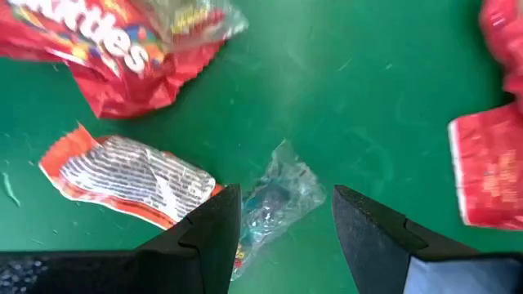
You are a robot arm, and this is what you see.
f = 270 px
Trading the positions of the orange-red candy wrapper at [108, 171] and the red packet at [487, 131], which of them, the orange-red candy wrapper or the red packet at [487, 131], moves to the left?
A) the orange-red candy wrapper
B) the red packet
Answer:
B) the red packet
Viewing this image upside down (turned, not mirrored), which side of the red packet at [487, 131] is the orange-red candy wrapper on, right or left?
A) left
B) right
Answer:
B) right
